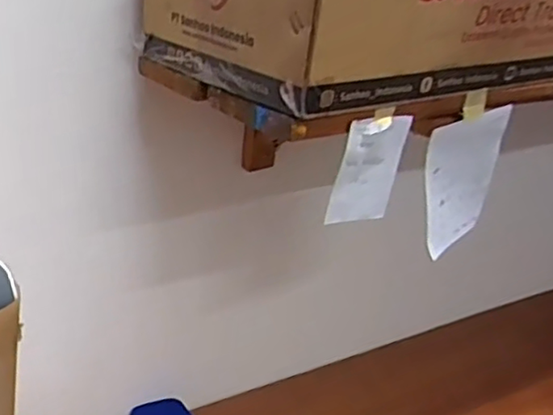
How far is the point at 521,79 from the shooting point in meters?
0.749

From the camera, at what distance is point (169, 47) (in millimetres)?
722

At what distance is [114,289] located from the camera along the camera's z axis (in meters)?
0.992

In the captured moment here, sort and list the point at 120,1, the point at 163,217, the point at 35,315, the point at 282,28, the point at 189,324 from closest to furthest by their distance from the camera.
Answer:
the point at 282,28 < the point at 120,1 < the point at 35,315 < the point at 163,217 < the point at 189,324

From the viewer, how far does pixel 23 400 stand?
93.0cm

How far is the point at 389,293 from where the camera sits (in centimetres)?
128.1

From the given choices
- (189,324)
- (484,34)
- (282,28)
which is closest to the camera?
(282,28)

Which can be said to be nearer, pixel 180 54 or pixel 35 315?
pixel 180 54

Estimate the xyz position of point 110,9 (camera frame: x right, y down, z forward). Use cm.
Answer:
(-19.5, -23.0, 75.3)

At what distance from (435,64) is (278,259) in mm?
585

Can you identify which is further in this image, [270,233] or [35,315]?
[270,233]

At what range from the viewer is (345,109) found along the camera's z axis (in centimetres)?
61.2

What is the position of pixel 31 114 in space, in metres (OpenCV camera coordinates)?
(-0.300, -0.117, 0.766)

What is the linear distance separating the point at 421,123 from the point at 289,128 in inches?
5.91

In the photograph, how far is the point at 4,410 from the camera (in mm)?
553

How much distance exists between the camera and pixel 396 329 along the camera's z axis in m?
1.326

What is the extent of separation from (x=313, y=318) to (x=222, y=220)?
29.0cm

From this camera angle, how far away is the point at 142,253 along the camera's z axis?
999 mm

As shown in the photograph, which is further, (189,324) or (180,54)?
(189,324)

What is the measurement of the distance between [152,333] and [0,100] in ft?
1.618

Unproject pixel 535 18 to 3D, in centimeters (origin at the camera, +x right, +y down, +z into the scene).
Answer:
(23.8, -17.8, 71.8)

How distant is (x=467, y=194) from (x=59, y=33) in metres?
0.496

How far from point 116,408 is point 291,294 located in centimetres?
38.0
